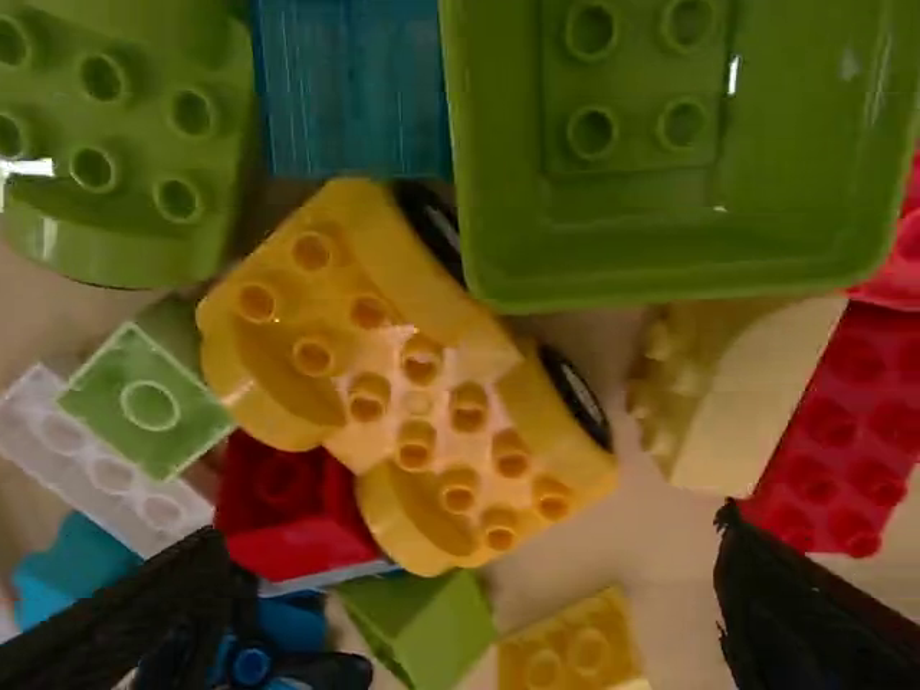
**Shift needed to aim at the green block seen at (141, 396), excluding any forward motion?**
7.7 cm to the left, 0.7 cm up.

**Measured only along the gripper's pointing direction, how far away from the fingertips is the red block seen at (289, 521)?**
About 3.1 cm.

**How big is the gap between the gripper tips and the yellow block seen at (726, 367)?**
About 6.2 cm.

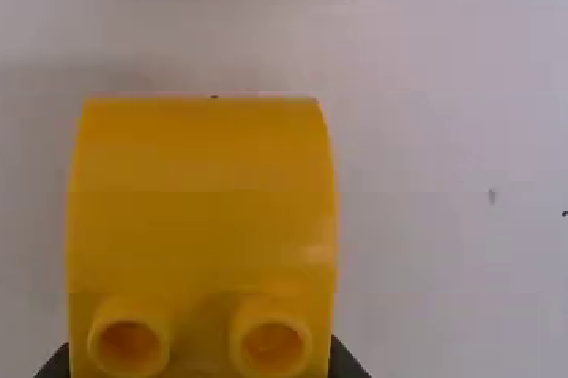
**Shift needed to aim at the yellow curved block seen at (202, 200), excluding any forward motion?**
0.0 cm to the right, 3.4 cm up.

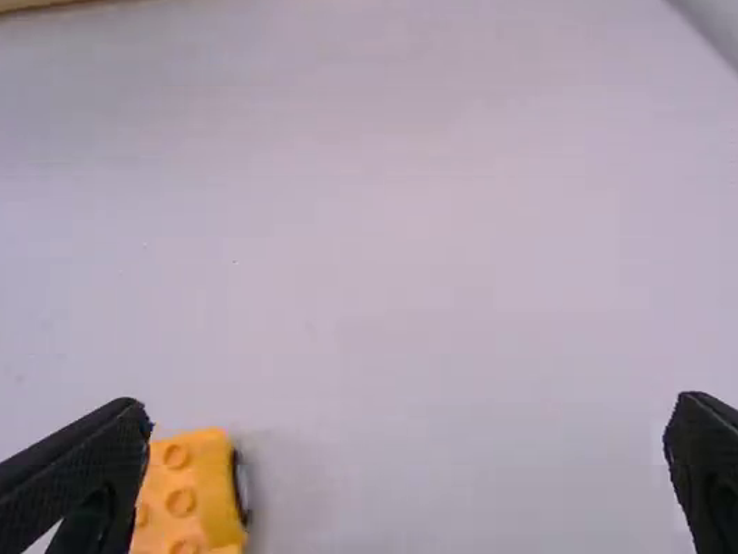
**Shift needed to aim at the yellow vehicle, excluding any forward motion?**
7.5 cm to the left, 9.2 cm down.

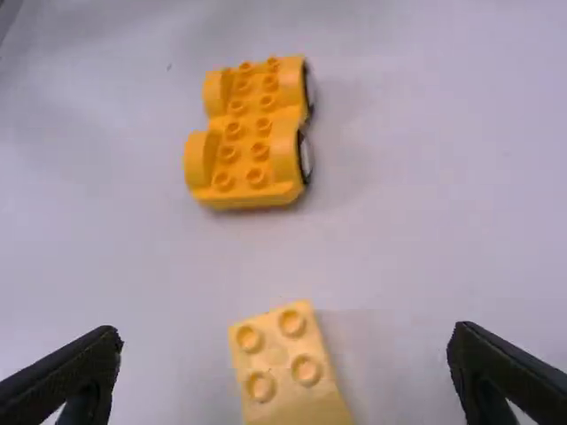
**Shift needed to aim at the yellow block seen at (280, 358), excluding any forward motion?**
0.2 cm to the left, 2.6 cm down.

